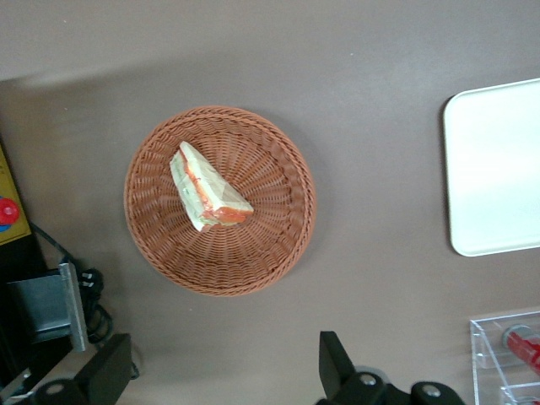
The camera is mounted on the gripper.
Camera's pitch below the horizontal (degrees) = 78
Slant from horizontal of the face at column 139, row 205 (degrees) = 62
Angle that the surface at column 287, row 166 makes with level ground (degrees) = 58
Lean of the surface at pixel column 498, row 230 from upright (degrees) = 90
